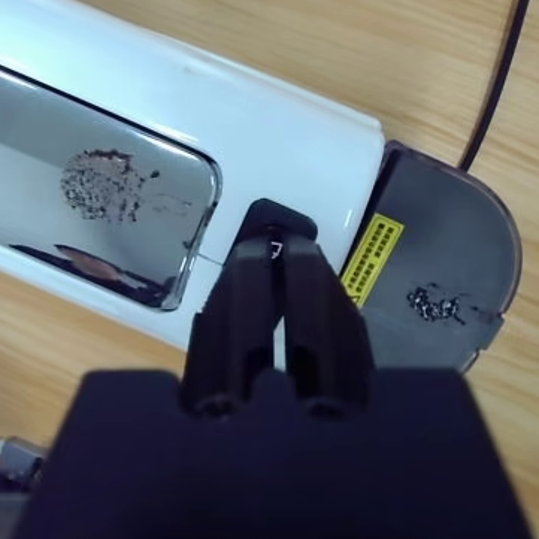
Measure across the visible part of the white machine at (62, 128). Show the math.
Actual size: about 8.8 cm
Opposite edges: (6, 271), (107, 16)
Apparent size = sqrt((107 - 6)^2 + (271 - 16)^2) = 274 px
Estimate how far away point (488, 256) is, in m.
0.168
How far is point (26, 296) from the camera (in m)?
0.391
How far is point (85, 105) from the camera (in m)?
0.125
